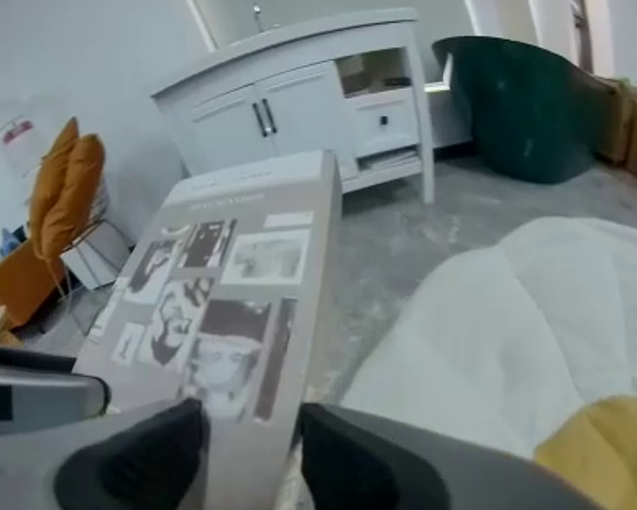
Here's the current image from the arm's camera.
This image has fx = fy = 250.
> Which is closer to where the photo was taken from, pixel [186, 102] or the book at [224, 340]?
The book at [224, 340].
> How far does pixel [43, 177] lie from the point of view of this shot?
0.587 m.
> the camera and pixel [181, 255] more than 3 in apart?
Yes.
